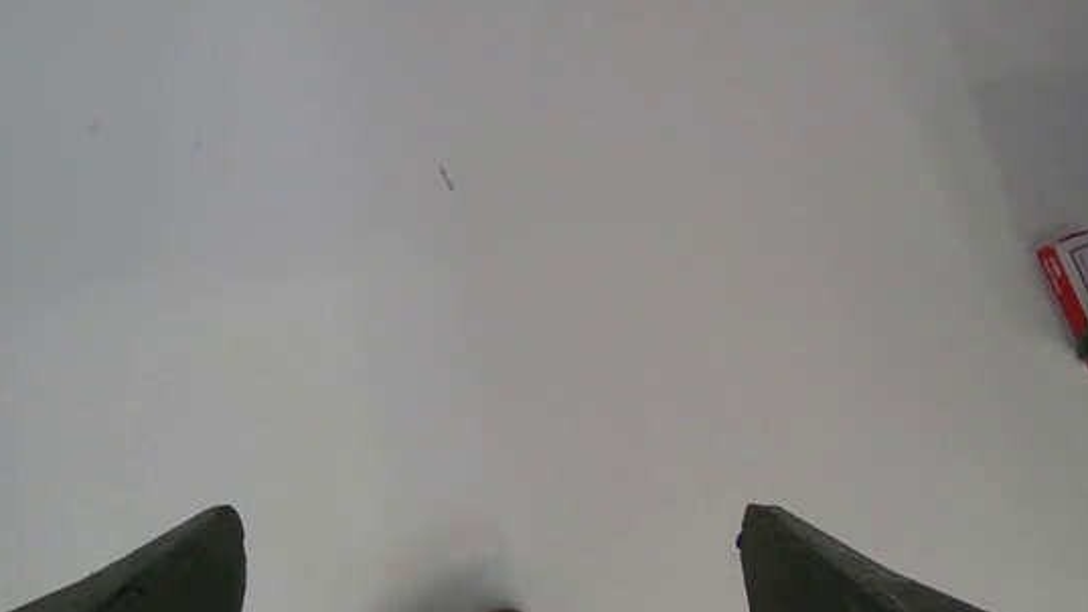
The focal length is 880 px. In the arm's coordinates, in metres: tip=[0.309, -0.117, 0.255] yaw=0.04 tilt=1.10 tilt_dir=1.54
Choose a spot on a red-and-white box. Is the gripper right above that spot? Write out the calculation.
Red-and-white box: pixel (1086, 280)
Spot straight below the gripper: (426, 578)
Offset right in the picture ≈ 0.345 m
Offset up in the picture ≈ 0.152 m
Picture right, in the arm's axes = (cos(yaw), sin(yaw)) = (cos(0.04), sin(0.04)) = (0.999, 0.040)
Picture up, in the arm's axes = (-sin(yaw), cos(yaw)) = (-0.040, 0.999)
Move = offset right × picture right + offset up × picture up = 0.345 × (0.999, 0.040) + 0.152 × (-0.040, 0.999) = (0.339, 0.166) m
New position = tip + move = (0.309, -0.117) + (0.339, 0.166) = (0.648, 0.049) m
Length of the move = √(0.339² + 0.166²) = 0.377 m
Lined up (within 0.02 m)? 0.377 ≥ 0.02, so no
